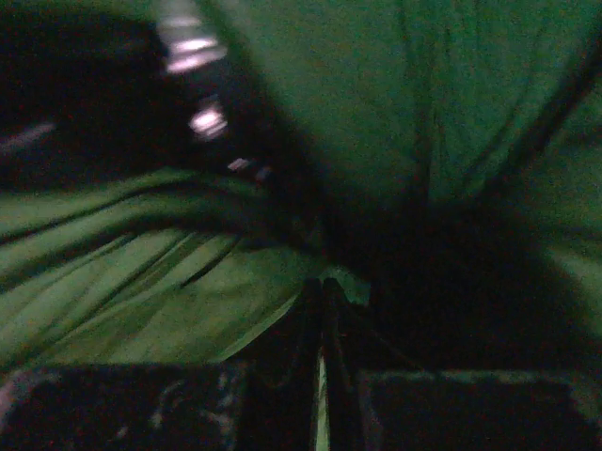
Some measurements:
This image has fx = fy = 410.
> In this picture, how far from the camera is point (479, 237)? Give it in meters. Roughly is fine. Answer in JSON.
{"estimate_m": 0.15}
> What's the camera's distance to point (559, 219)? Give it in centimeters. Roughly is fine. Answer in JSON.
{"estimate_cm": 14}
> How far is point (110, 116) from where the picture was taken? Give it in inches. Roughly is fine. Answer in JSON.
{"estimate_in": 6}
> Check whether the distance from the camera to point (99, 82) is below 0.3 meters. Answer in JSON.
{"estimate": true}
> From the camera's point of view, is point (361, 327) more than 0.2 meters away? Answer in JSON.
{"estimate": false}
